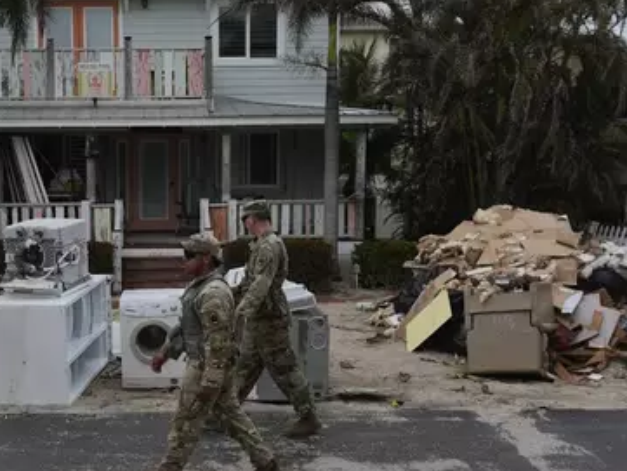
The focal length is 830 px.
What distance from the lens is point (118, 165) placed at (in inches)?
671

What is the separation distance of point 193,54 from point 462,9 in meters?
4.90

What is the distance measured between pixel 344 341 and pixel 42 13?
821 centimetres

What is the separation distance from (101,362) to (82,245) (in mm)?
1216

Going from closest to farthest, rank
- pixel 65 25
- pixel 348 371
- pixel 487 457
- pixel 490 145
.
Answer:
pixel 487 457, pixel 348 371, pixel 490 145, pixel 65 25

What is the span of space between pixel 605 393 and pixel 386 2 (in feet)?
26.4

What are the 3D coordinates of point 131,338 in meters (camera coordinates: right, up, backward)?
(-1.66, -0.93, -7.46)

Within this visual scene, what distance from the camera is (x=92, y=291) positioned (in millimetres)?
8016

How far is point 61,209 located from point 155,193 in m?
2.96

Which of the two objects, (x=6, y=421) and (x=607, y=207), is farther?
(x=607, y=207)

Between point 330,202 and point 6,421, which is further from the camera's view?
point 330,202

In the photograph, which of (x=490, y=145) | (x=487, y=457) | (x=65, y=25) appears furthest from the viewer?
(x=65, y=25)

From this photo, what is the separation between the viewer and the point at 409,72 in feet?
46.8

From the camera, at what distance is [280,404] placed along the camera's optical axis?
7.34 metres

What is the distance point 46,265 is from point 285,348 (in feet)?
7.67

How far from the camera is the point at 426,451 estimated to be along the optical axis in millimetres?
6349

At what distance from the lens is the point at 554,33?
44.7 ft

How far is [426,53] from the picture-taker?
14.0m

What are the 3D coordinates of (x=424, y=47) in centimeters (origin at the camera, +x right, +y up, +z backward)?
(180, 307, -1382)

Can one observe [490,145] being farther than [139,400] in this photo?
Yes

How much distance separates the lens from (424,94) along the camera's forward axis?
14.0 meters

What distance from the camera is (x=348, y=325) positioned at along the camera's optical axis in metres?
11.2

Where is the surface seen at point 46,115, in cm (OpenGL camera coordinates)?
(-493, 222, -1491)
